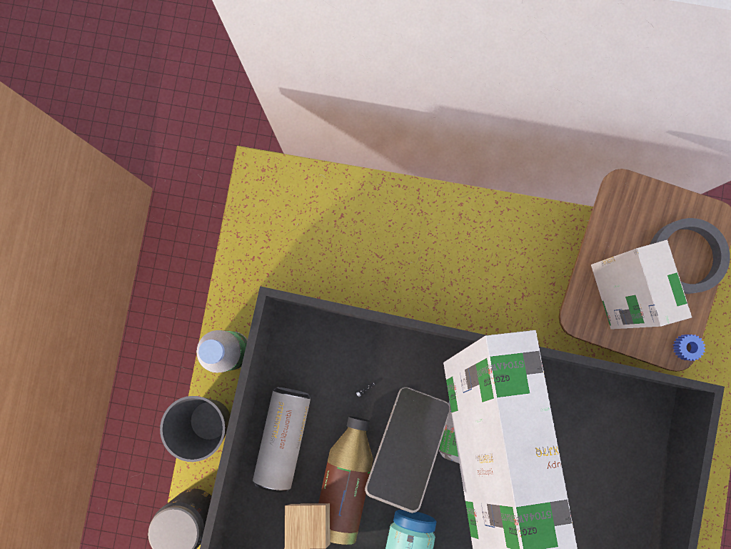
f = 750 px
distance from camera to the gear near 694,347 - 0.98 m
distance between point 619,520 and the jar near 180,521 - 0.59 m
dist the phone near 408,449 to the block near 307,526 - 0.16 m
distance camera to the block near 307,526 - 0.93 m
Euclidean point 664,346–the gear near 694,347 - 0.04 m
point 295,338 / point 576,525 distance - 0.47 m
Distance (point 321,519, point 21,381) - 0.60 m
